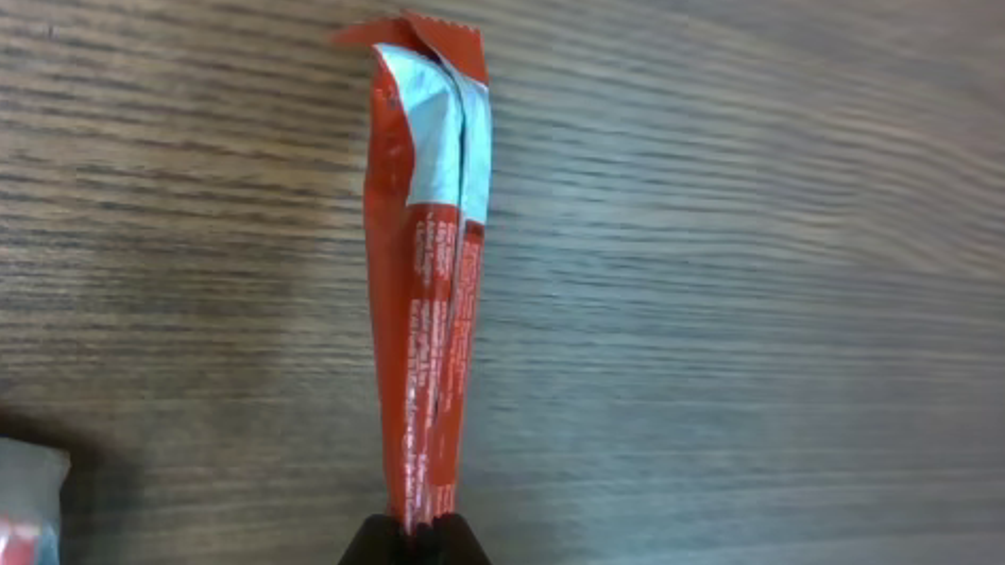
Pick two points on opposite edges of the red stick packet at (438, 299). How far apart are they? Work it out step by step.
Physical size: about 6.7 cm
Edge pixels: (408, 13), (456, 463)
Size in pixels = sqrt((456 - 408)^2 + (463 - 13)^2) = 453 px
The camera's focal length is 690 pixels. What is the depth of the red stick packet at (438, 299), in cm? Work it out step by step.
Depth = focal length * physical size / size in pixels = 690 * 6.7 / 453 = 10.2 cm
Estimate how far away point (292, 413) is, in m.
0.140
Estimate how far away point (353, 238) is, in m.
0.134
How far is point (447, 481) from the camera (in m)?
0.095
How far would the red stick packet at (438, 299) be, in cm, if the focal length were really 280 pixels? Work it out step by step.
Depth = focal length * physical size / size in pixels = 280 * 6.7 / 453 = 4.1 cm
